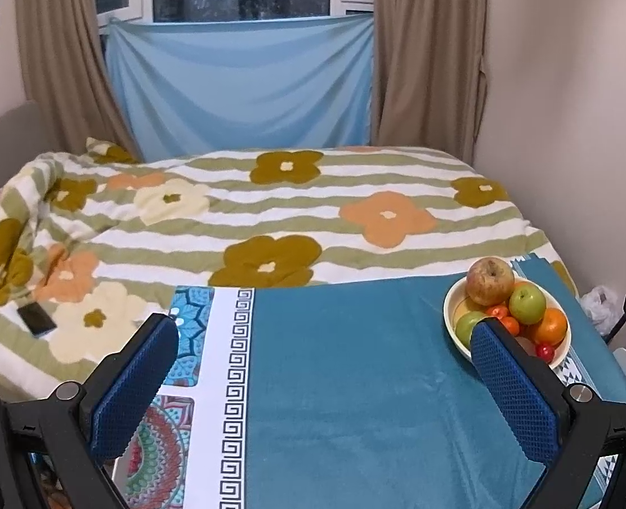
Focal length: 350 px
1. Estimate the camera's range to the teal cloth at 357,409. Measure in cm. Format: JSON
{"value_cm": 36.8}
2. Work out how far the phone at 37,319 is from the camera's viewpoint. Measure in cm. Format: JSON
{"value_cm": 65.8}
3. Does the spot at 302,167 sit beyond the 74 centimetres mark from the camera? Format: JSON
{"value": true}
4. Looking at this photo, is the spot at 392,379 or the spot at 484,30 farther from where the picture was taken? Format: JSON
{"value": "spot at 484,30"}
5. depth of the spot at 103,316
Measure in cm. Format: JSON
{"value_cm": 69.7}
